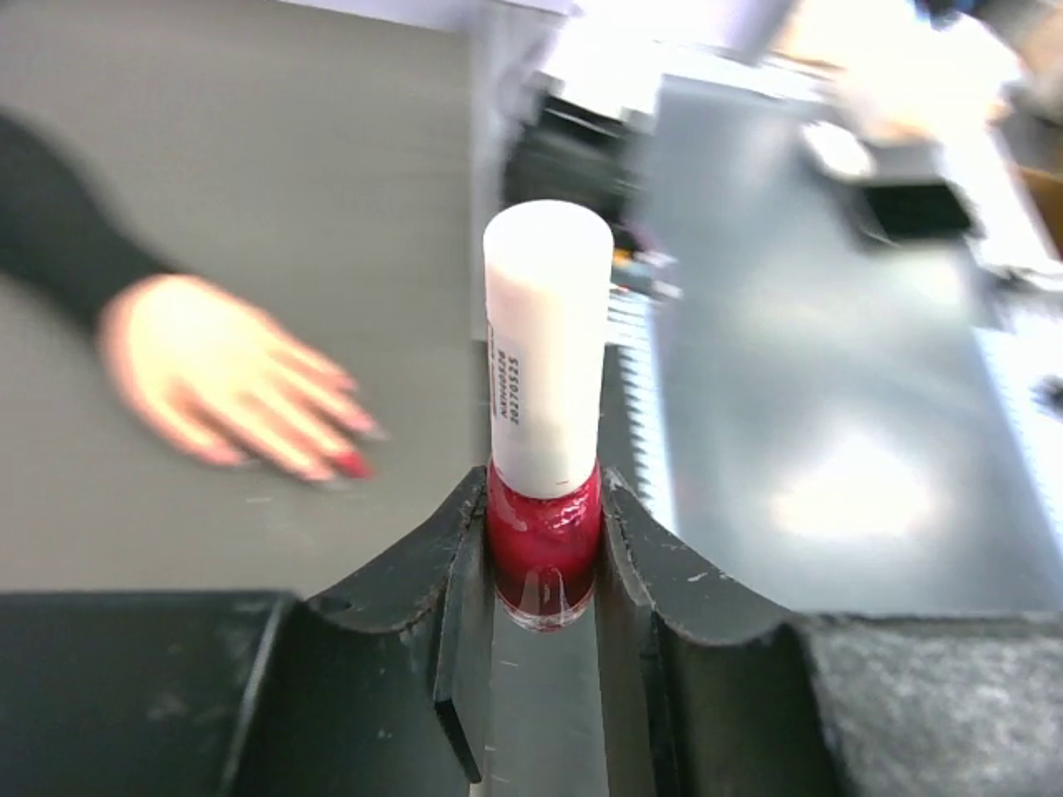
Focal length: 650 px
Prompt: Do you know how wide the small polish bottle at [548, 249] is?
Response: 0.6 in

